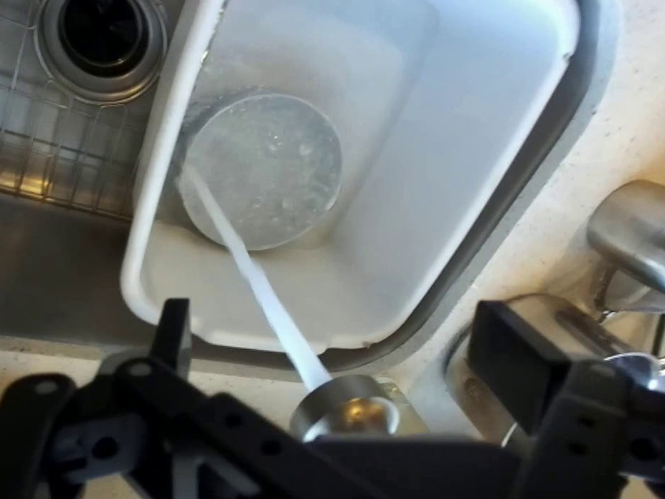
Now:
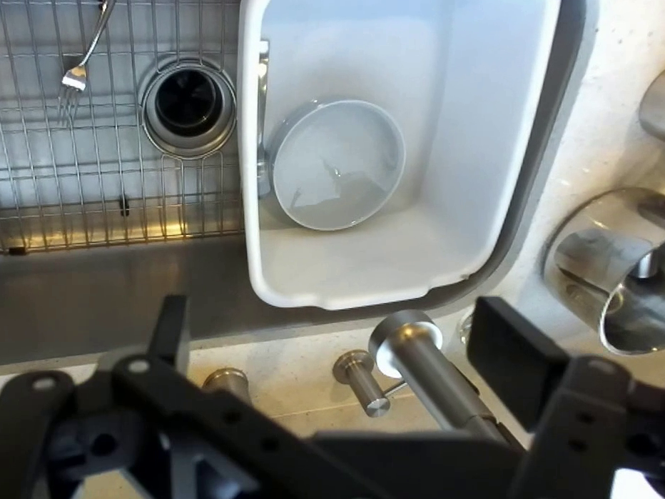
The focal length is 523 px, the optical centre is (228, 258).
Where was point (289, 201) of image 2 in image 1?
[194, 198]
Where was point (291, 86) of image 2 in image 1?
[237, 62]
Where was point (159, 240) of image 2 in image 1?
[7, 192]
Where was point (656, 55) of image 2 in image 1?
[628, 163]
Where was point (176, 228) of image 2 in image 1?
[36, 183]
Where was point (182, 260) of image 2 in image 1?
[32, 227]
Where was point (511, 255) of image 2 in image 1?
[424, 333]
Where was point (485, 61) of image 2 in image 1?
[458, 111]
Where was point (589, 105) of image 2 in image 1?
[556, 192]
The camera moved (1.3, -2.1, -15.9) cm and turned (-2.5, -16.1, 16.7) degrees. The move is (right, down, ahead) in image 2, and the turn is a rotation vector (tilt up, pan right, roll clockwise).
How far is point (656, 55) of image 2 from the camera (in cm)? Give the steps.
Match in image 1: (628, 163)
Lens distortion: small
Without the rotation = (628, 163) rotated by (2.5, 16.1, -16.7) degrees = (871, -71)
Shift in x = 871 − 656 = 215 px
Pixels from centre = 871 − 228 = 643 px
Depth = (focal length × move right − pixels from centre × move ahead) / shift = (523 × 1.3 − 643 × (-15.9)) / 215 = (679.9 − (-10223.7)) / 215 = 10903.6 / 215 = 50.7 cm
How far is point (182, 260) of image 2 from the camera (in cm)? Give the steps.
Match in image 1: (32, 227)
Lens distortion: small
Without the rotation = (32, 227) rotated by (2.5, 16.1, -16.7) degrees = (182, 241)
Shift in y = 241 − 260 = -19 px
Pixels from centre = 241 − 258 = -17 px
Depth = (focal length × move down − pixels from centre × move ahead) / shift = (523 × (-2.1) − (-17) × (-15.9)) / (-19) = (-1098.3 − 270.3) / (-19) = -1368.6 / (-19) = 72.0 cm
